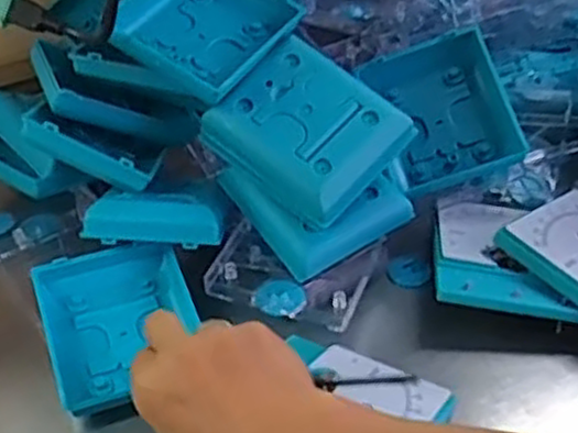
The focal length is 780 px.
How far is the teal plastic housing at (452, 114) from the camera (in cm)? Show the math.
Edge pixels: (414, 47), (471, 183)
True size ≈ 10.8 cm
Size in pixels = sqrt((471 - 414)^2 + (183 - 47)^2) = 147 px
Distance from the camera = focal length * true size / size in pixels = 780 * 10.8 / 147 = 57.3 cm
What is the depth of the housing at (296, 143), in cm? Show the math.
Edge pixels: (240, 80), (369, 186)
True size ≈ 11.0 cm
Size in pixels = sqrt((369 - 240)^2 + (186 - 80)^2) = 167 px
Distance from the camera = focal length * true size / size in pixels = 780 * 11.0 / 167 = 51.4 cm
